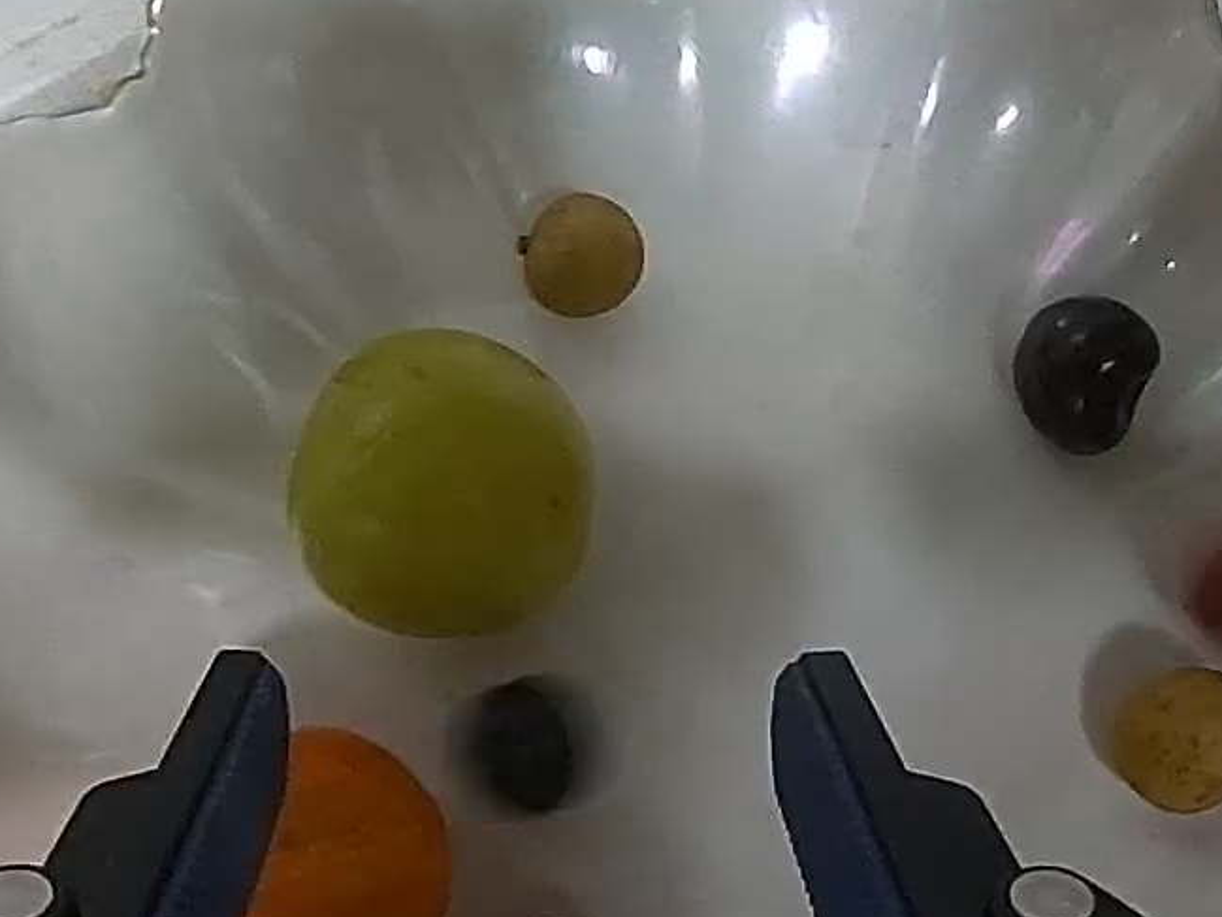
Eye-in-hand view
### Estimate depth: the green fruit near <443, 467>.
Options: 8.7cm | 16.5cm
16.5cm

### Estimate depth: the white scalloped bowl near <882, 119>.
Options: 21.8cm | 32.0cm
21.8cm

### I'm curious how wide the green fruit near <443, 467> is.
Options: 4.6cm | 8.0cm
4.6cm

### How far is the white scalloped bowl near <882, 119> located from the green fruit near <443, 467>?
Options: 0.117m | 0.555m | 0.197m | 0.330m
0.117m

